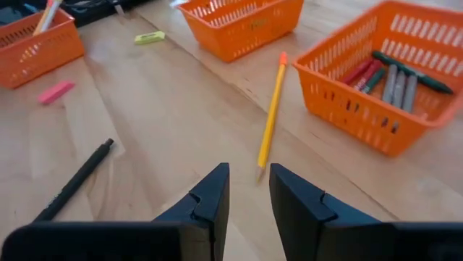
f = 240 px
Looking at this photo, what's the depth of the grey crayon at <388, 93>? Answer: 22.6 cm.
Looking at this photo, what's the depth of the yellow pencil at <275, 98>? Answer: 25.0 cm.
Should the hand be moved left or right to match up with the grey crayon at <388, 93>? Answer: Right.
Should the end effector go left or right so it's aligned with the yellow pencil at <275, 98>? Answer: Right.
